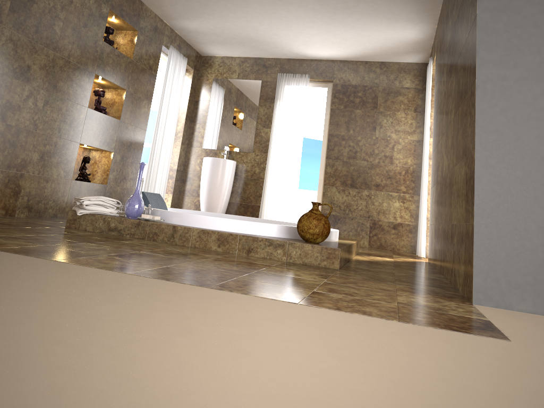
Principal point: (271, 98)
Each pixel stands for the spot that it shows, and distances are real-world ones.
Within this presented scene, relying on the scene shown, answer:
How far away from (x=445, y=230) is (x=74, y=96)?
3.44 metres

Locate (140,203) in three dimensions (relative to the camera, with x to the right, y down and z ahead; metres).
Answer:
(-0.95, 0.76, 3.32)

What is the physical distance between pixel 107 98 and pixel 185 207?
84.0 inches

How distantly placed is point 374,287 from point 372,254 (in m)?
2.48

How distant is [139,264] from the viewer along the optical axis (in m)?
2.02

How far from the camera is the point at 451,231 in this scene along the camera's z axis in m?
2.94

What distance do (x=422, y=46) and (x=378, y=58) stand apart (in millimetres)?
724

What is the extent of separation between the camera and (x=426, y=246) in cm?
548

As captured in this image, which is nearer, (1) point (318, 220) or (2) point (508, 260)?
(2) point (508, 260)

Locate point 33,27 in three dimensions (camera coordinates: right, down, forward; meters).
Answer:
(-1.99, -0.59, 3.83)

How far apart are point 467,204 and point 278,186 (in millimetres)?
4088

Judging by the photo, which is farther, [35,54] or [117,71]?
[117,71]

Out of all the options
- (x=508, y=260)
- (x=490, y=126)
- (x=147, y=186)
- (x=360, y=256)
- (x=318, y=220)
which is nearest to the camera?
(x=508, y=260)

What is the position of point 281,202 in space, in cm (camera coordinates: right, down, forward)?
(13, 140, 619)

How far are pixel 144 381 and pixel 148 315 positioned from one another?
0.45 m

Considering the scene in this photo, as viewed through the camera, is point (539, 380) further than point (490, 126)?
No

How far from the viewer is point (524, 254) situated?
6.82 ft

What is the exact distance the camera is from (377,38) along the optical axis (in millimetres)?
5639

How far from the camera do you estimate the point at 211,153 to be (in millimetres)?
6666

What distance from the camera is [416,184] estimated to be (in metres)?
5.87

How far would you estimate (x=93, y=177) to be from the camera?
16.4 ft

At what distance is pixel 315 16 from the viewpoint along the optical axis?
17.1 feet

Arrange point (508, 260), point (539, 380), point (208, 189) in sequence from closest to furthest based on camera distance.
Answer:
point (539, 380), point (508, 260), point (208, 189)
